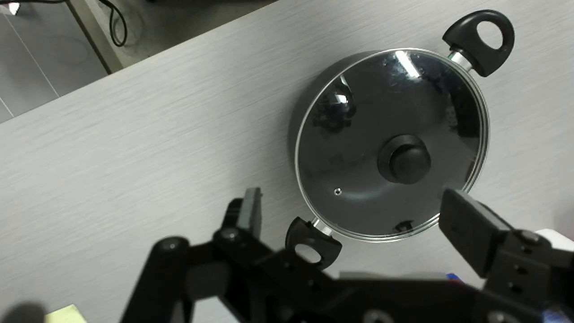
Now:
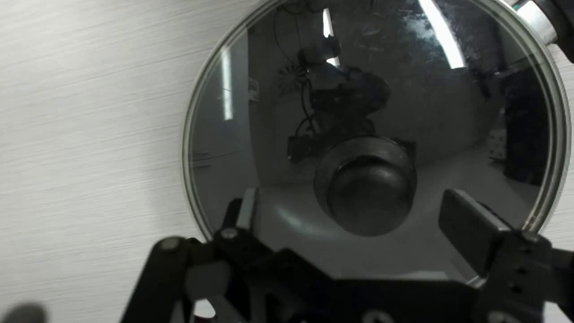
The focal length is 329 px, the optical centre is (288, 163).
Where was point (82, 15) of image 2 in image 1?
[175, 92]
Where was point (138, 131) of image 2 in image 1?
[223, 162]
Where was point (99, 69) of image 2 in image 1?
[191, 126]
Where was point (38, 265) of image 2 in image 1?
hidden
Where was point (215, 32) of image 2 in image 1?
[271, 85]
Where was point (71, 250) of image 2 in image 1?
hidden
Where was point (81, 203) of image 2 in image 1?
[184, 225]
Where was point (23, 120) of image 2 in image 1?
[133, 174]
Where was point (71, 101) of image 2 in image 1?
[171, 152]
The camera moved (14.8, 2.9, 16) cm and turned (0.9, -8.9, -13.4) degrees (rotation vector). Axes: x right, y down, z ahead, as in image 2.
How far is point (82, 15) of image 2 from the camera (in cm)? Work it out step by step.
In image 1: (175, 92)
Lens distortion: small
Without the rotation = (175, 92) rotated by (-0.9, 8.9, 13.4) degrees = (247, 82)
Parallax in x = 247 - 82 = 165 px
Pixels from centre = 247 - 288 = -41 px
Depth = (focal length × move right - pixels from centre × move ahead) / parallax = (329 × 14.8 - (-41) × 16) / 165 = (4869.2 - (-656)) / 165 = 5525.2 / 165 = 33.5 cm
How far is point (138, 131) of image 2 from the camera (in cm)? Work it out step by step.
In image 1: (223, 162)
Lens distortion: small
Without the rotation = (223, 162) rotated by (-0.9, 8.9, 13.4) degrees = (276, 158)
Parallax in x = 276 - 138 = 138 px
Pixels from centre = 276 - 288 = -12 px
Depth = (focal length × move right - pixels from centre × move ahead) / parallax = (329 × 14.8 - (-12) × 16) / 138 = (4869.2 - (-192)) / 138 = 5061.2 / 138 = 36.7 cm
